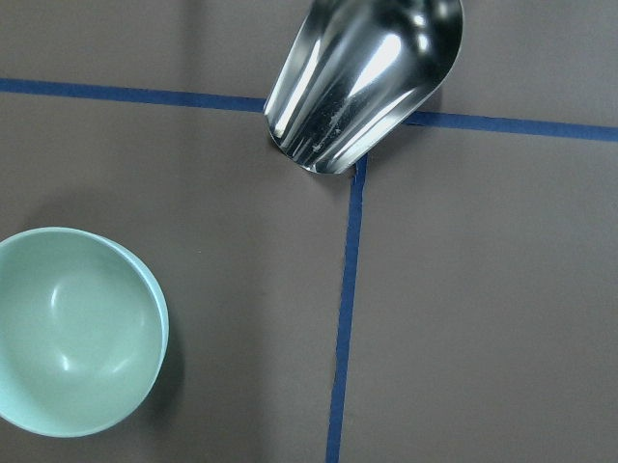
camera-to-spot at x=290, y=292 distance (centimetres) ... 33.9
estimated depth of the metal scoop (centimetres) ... 30.6
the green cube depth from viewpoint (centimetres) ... no green cube in this image
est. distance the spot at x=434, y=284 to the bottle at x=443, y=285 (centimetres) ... no bottle in this image
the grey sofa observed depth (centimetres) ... not in the image
